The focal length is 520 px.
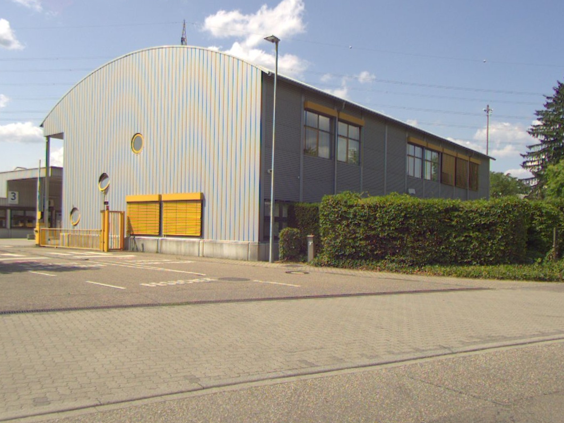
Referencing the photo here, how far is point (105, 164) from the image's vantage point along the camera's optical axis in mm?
26603

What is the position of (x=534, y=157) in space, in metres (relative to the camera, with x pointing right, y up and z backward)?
(31.68, 6.50, -70.36)

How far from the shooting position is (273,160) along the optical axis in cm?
2180

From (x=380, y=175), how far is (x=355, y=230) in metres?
12.2

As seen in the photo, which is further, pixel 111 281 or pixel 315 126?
pixel 315 126

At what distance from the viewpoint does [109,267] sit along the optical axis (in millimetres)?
15159

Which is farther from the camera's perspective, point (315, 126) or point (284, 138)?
point (315, 126)

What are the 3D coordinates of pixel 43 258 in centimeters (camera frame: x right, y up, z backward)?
(-823, -154, -1727)

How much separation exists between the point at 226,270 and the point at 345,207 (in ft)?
16.8

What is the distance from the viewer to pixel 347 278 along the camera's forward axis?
14.3m

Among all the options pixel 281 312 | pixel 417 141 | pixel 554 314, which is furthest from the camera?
pixel 417 141

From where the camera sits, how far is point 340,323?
26.7 feet

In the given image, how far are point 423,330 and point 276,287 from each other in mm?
4370

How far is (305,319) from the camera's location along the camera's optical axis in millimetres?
8319

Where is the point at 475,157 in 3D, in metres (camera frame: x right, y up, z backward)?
(14.96, 4.01, -42.81)

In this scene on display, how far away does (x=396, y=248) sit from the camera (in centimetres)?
1770

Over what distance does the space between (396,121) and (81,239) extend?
1876cm

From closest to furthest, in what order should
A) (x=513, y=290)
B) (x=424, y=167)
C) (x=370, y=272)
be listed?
1. (x=513, y=290)
2. (x=370, y=272)
3. (x=424, y=167)

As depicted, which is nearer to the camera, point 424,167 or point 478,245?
point 478,245

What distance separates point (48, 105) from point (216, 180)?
14183 mm

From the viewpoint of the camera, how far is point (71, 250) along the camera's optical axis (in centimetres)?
2136

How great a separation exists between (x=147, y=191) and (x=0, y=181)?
81.8 ft

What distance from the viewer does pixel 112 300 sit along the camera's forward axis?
9.35 meters
